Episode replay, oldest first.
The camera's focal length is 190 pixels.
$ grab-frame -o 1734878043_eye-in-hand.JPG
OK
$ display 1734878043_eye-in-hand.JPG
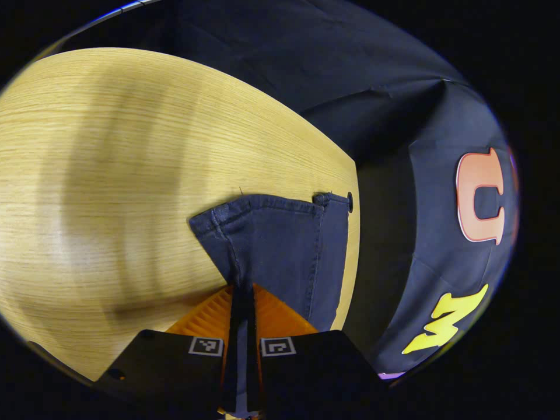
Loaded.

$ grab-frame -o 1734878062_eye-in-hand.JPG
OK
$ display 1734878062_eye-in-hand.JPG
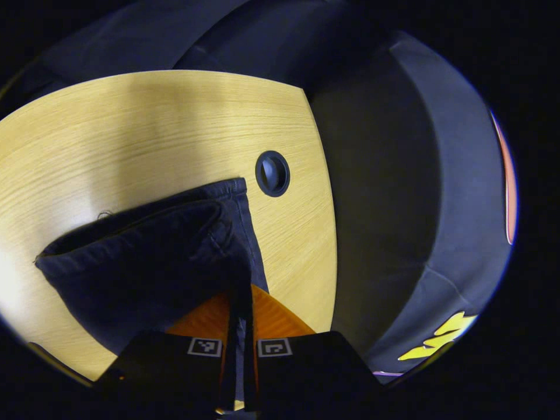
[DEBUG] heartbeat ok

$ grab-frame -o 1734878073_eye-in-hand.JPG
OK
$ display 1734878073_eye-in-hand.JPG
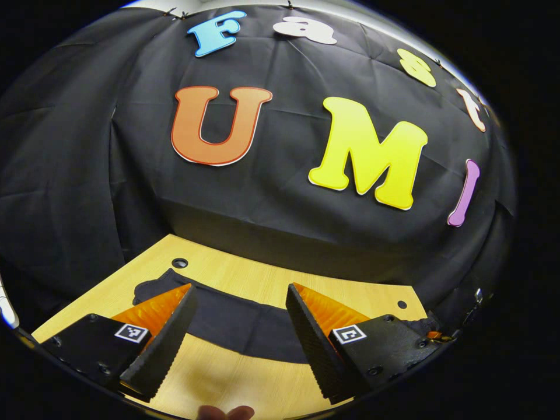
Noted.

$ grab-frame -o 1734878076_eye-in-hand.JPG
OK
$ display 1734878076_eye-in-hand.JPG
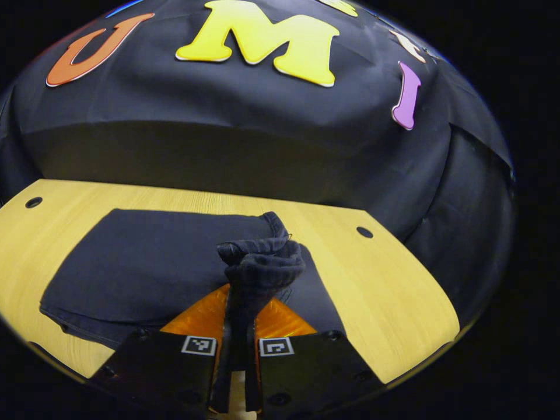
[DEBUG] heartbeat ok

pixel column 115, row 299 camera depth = 98 millimeters
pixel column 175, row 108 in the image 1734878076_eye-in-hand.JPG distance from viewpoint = 258 millimeters
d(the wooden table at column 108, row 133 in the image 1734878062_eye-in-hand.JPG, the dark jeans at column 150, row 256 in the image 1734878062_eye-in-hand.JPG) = 124 millimeters
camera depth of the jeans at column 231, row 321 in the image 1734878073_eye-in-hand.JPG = 366 millimeters
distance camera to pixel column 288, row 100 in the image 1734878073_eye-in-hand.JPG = 438 millimeters
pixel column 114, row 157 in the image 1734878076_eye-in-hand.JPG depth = 268 millimeters
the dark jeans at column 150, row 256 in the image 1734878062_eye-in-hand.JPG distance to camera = 117 millimeters
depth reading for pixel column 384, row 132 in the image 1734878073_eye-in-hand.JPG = 433 millimeters
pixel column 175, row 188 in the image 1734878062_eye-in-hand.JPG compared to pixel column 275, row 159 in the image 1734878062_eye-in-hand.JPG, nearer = pixel column 175, row 188 in the image 1734878062_eye-in-hand.JPG
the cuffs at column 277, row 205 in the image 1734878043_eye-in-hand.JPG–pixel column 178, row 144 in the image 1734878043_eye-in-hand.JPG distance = 119 millimeters
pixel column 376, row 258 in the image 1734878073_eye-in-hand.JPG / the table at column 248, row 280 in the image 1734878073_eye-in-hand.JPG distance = 435 millimeters
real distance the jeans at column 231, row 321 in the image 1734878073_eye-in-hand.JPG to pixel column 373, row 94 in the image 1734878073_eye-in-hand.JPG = 798 millimeters
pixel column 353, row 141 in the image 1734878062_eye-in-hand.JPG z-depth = 296 millimeters
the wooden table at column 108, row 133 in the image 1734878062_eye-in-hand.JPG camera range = 90 millimeters
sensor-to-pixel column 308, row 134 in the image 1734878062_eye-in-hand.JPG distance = 304 millimeters
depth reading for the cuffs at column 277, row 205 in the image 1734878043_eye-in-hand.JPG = 196 millimeters
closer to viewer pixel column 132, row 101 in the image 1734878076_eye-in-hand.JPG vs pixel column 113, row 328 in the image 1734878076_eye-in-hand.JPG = pixel column 113, row 328 in the image 1734878076_eye-in-hand.JPG
